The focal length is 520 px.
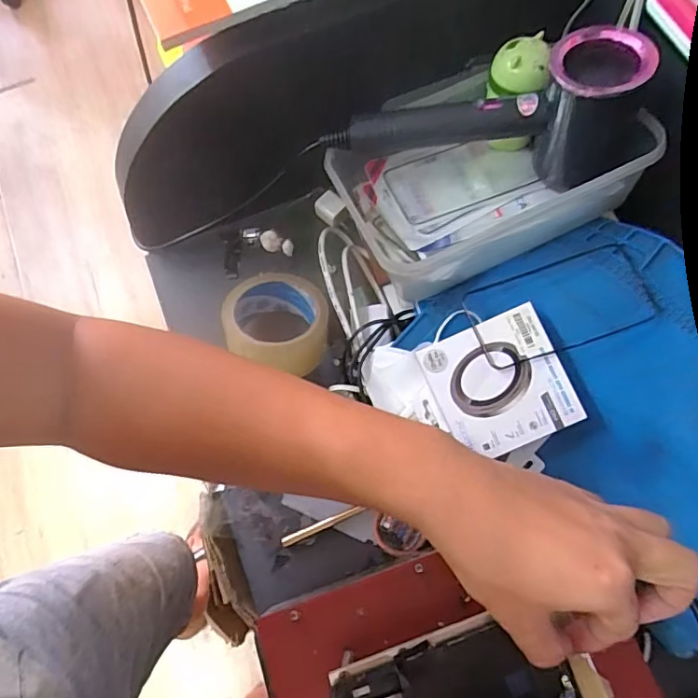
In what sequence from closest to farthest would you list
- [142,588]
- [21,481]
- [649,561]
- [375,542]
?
[649,561] < [375,542] < [142,588] < [21,481]

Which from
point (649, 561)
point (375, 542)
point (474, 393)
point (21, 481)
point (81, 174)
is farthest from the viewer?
point (81, 174)

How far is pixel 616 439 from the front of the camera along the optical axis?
0.44 meters

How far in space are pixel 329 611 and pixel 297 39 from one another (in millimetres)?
443

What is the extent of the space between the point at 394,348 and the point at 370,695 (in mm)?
268

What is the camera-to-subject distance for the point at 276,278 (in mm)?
507

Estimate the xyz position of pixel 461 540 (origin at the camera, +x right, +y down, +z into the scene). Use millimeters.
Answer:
(59, 100, 271)

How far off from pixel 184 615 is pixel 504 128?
2.306ft

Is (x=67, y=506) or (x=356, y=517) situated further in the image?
(x=67, y=506)

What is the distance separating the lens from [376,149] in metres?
0.46

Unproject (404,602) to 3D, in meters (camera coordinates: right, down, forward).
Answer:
(0.042, 0.190, 0.390)

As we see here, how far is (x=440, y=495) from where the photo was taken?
0.880 ft

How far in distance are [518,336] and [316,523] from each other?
248 millimetres

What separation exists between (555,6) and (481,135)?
148mm

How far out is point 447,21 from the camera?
1.451 ft

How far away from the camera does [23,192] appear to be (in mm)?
1615

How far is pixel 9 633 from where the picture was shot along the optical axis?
1.475 feet

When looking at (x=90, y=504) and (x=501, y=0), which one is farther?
(x=90, y=504)

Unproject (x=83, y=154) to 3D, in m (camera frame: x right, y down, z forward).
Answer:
(-0.824, -0.604, 1.614)

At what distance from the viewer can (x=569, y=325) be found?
454mm

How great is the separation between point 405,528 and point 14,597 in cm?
37.9

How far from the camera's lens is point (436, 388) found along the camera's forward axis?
43.5 centimetres

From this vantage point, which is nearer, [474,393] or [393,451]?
[393,451]
